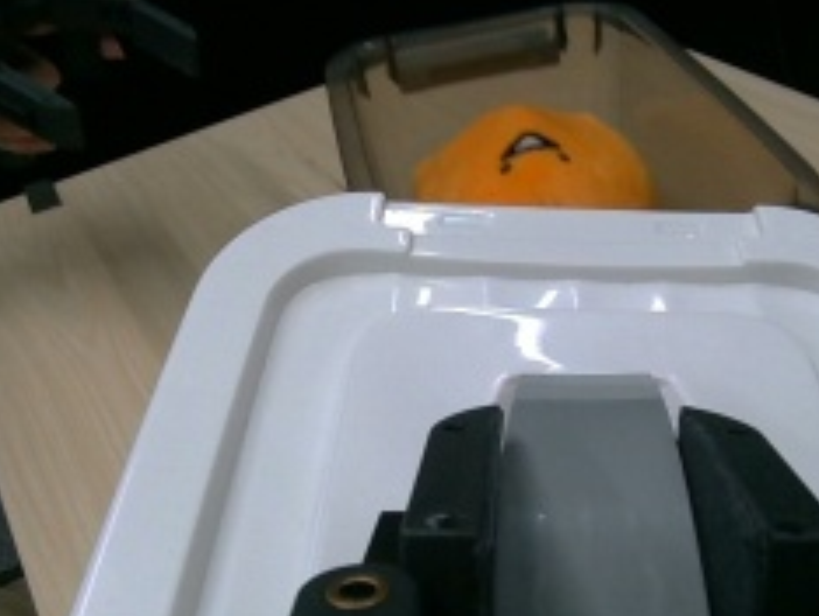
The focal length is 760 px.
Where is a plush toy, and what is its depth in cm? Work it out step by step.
Location: (537, 155)
Opposite edges: (439, 152), (642, 160)
Apparent span = sqrt((642 - 439)^2 + (160 - 152)^2) = 203 px
Actual span ≈ 10.4 cm
Distance = focal length * actual span / apparent span = 760 * 10.4 / 203 = 38.9 cm
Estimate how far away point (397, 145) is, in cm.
42.0
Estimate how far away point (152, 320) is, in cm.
45.7
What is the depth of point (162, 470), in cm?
13.7
